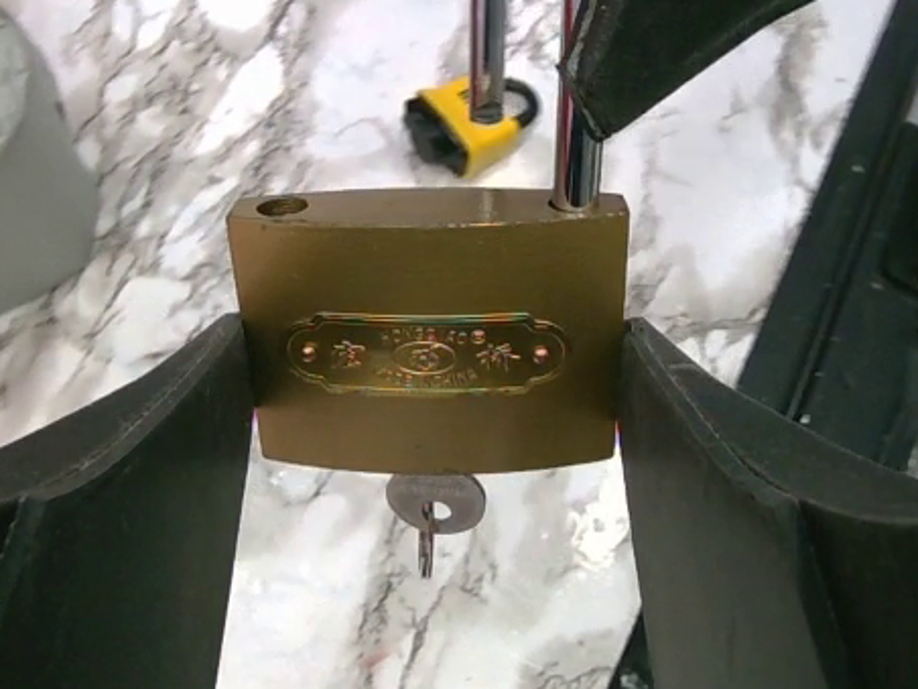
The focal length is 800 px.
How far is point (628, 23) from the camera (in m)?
0.110
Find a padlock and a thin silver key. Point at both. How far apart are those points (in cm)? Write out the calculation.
Padlock: at (435, 330), depth ~ 13.3 cm
Thin silver key: at (417, 496), depth ~ 16.3 cm
Offset in the image plane ~ 3.8 cm
Depth offset = 16.3 - 13.3 = 3.0 cm
Distance = sqrt(offset in the image plane**2 + depth offset**2) = sqrt(3.8**2 + 3.0**2) = 4.8 cm
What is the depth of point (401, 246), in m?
0.129
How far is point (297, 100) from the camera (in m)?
0.421
